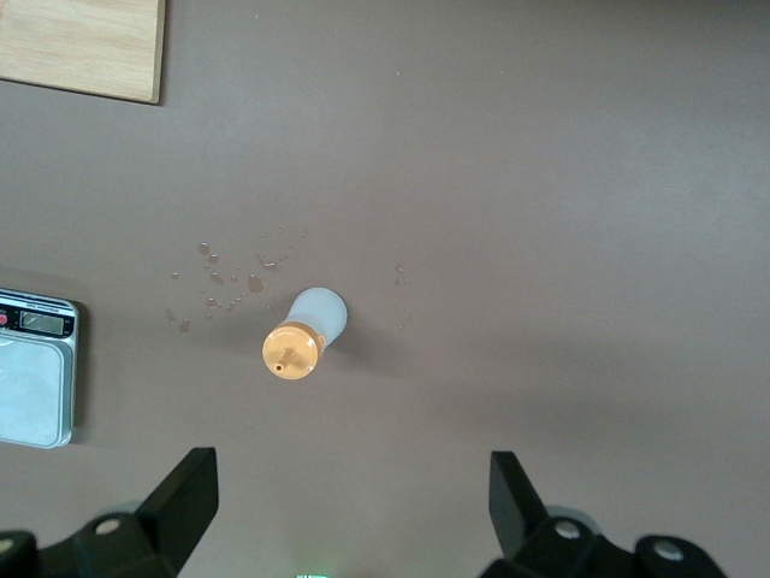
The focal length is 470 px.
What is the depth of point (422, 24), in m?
0.531
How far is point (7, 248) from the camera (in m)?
0.594
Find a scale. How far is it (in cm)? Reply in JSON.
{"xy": [39, 325], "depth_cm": 58.9}
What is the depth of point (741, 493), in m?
0.621
